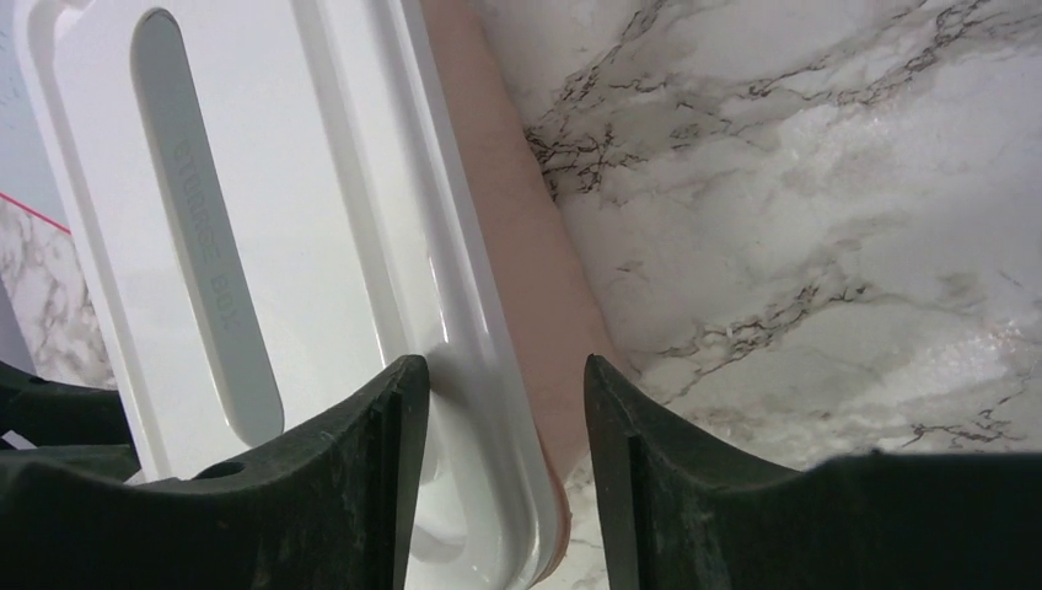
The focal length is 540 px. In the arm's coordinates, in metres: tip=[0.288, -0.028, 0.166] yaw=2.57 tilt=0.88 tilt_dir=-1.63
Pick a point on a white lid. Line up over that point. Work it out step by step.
White lid: at (345, 212)
Going straight down, the gripper lands at: (505, 366)
Gap right in the image ≈ -0.049 m
Gap up in the image ≈ 0.043 m
Image right, in the arm's axes = (cos(yaw), sin(yaw)) = (cos(2.57), sin(2.57)) = (-0.841, 0.541)
Image up, in the arm's axes = (-sin(yaw), cos(yaw)) = (-0.541, -0.841)
Move = gap right × image right + gap up × image up = -0.049 × (-0.841, 0.541) + 0.043 × (-0.541, -0.841) = (0.018, -0.063) m
Goal = tip + move = (0.288, -0.028) + (0.018, -0.063) = (0.306, -0.091) m
Length of the move = √(0.018² + (-0.063)²) = 0.066 m
Lined up already (within 0.02 m)? 0.066 ≥ 0.02, so no
